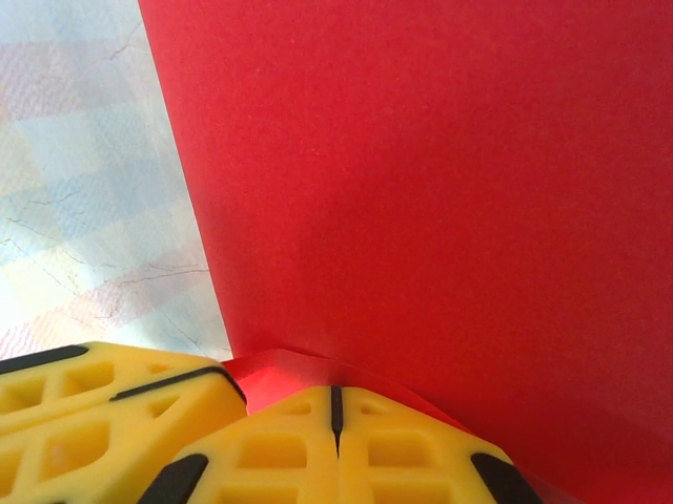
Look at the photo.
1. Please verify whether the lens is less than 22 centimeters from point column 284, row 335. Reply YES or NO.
YES
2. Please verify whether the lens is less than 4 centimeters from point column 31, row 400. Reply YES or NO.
NO
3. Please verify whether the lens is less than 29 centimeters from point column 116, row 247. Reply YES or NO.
YES
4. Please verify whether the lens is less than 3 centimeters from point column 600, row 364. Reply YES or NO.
NO
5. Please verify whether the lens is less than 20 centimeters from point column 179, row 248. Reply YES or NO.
YES
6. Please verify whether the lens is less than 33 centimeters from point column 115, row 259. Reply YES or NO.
YES
